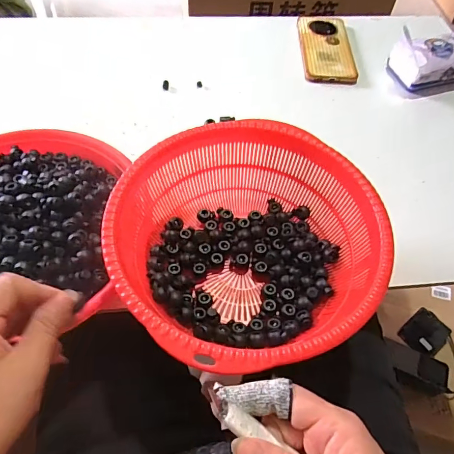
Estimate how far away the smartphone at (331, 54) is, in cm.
64.2
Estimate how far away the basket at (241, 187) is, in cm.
37.3
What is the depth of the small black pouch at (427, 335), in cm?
82.6
